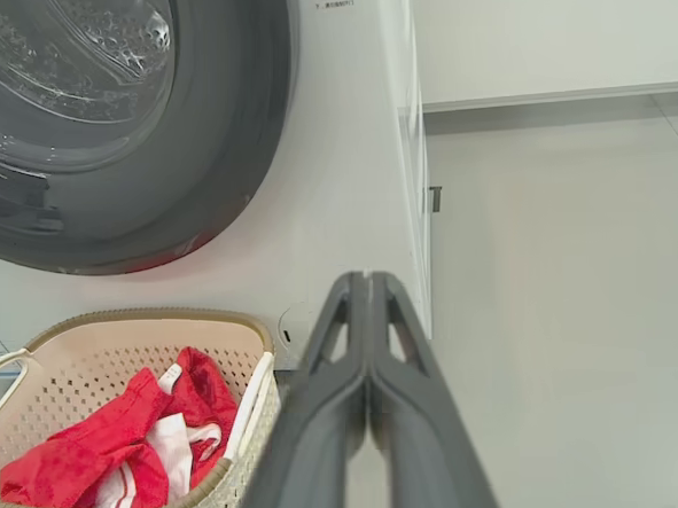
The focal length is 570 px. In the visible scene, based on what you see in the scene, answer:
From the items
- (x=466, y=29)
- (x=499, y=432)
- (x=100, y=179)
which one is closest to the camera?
(x=100, y=179)

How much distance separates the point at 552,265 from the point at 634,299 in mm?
118

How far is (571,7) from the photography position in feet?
3.095

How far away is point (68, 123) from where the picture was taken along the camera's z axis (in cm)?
53.6

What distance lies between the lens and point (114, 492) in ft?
1.663

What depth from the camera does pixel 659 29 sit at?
3.097 ft

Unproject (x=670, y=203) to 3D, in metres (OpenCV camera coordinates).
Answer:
(0.505, -0.079, 0.852)

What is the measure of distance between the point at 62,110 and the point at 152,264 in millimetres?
167

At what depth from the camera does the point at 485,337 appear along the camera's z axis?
2.283 feet

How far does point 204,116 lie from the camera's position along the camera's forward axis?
0.438 meters

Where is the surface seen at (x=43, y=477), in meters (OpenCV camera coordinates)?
(-0.261, 0.196, 0.484)

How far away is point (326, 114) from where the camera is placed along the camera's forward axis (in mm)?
464

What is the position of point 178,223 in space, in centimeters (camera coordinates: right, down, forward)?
(-13.9, -2.8, 48.9)

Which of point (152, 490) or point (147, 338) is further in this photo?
point (147, 338)

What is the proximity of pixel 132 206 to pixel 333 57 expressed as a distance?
8.39 inches

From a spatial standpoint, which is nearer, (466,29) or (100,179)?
(100,179)

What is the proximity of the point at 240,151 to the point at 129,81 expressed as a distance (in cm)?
14.3

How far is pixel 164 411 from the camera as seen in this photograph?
57.5 centimetres

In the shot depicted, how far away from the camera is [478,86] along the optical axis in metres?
1.050

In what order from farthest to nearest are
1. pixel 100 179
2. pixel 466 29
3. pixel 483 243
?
pixel 466 29 → pixel 483 243 → pixel 100 179

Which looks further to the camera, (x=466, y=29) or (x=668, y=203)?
(x=466, y=29)

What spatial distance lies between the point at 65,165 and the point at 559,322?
22.77 inches

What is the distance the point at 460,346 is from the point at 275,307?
0.794 ft
